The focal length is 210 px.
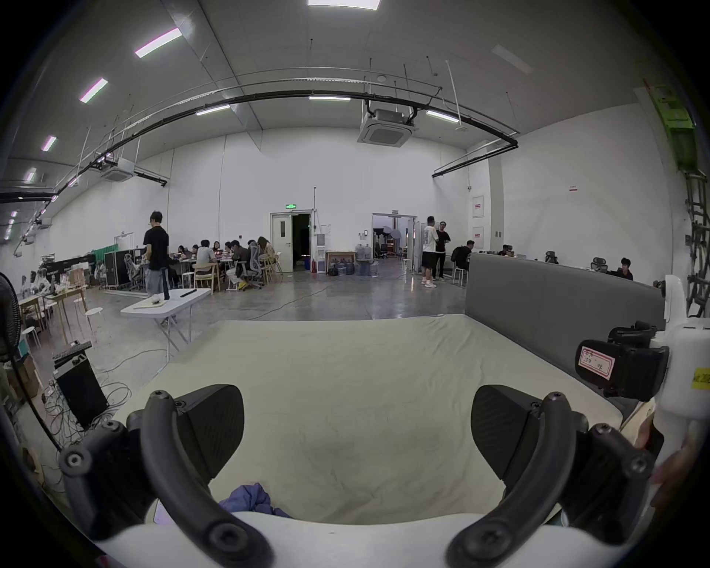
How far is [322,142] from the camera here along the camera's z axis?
6.36m

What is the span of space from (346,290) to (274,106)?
19.675 feet

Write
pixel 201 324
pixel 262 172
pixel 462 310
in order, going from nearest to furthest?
pixel 201 324 < pixel 462 310 < pixel 262 172

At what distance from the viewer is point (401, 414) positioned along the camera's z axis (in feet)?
2.02

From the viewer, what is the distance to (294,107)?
476.6 centimetres

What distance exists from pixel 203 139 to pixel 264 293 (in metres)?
7.12

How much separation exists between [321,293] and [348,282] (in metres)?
1.39

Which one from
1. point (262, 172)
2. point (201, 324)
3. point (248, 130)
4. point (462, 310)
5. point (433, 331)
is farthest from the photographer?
point (262, 172)

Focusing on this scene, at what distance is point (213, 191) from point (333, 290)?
598.0cm

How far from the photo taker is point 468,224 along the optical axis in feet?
25.30

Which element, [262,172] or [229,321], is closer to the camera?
[229,321]

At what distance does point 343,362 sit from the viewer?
949mm

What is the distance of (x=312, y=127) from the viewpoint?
20.227 ft

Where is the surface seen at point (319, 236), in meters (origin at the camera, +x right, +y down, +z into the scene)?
(-1.179, -1.610, 6.794)

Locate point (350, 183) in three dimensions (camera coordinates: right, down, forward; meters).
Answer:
(-0.184, -3.547, 6.820)

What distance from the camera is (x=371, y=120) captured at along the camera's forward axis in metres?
3.08

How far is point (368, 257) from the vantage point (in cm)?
689.5

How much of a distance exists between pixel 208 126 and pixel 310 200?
15.878ft

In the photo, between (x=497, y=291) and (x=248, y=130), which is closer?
(x=497, y=291)

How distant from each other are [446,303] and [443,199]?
5491mm

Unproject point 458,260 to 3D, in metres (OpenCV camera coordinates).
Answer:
(2.794, -0.663, 5.234)

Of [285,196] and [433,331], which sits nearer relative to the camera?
[433,331]

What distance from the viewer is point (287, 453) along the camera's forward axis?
0.44m
